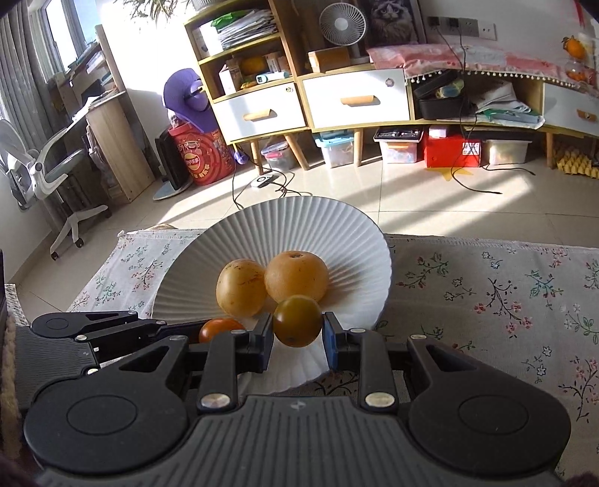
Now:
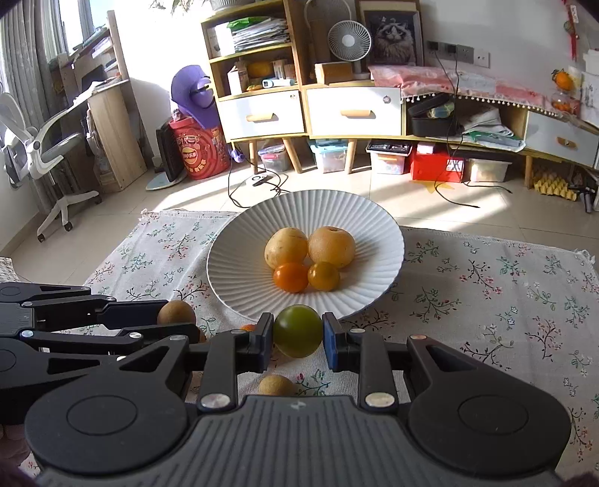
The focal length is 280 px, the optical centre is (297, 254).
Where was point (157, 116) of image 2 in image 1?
[158, 124]
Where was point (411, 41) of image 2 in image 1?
[409, 19]
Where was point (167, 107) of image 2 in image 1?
[166, 114]
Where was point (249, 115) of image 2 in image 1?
[246, 114]
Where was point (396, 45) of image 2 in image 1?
[394, 24]
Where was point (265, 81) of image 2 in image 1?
[259, 77]
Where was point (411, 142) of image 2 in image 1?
[422, 126]
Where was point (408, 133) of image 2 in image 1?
[417, 117]
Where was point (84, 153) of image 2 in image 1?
[89, 168]
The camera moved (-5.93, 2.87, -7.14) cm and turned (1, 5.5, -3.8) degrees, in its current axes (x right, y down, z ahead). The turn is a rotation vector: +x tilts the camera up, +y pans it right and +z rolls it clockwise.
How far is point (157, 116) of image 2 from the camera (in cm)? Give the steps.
Same point in image 1: (158, 124)
Lens distortion: too large to triangulate
Depth by eye ≈ 145.2 cm
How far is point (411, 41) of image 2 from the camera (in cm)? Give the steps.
Same point in image 1: (409, 19)
Lens distortion: too large to triangulate
Depth by eye ≈ 86.1 cm
